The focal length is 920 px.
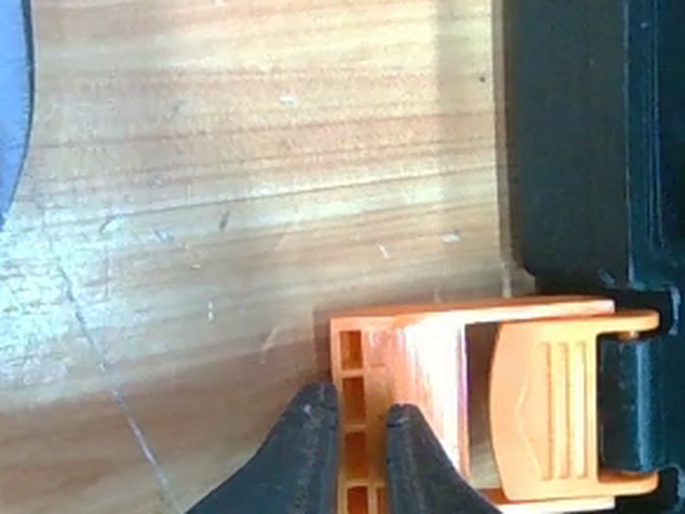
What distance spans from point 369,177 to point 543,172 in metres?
0.031

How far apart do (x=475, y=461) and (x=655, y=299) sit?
0.131ft

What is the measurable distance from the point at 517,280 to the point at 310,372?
4.8 centimetres

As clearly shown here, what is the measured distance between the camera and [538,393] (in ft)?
0.475

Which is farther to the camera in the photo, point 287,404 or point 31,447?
point 287,404

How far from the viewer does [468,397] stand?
149 millimetres

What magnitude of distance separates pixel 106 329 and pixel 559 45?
0.284ft

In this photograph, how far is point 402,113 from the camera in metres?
0.158

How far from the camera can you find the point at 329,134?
150 mm

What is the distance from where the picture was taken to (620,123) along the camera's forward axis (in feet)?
0.469

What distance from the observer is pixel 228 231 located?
14.0 centimetres

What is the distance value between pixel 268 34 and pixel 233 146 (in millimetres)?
19

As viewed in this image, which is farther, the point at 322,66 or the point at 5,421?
the point at 322,66

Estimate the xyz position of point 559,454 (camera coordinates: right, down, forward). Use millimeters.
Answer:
(35, 32, 145)

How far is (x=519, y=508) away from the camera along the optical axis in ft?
0.480

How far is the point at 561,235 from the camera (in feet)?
0.510

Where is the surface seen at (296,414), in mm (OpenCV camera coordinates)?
(-7, 23, 133)

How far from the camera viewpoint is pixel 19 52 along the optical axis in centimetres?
10.5

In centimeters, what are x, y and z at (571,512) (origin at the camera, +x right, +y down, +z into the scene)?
(3.9, 4.4, 15.5)

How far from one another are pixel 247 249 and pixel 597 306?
0.056 m
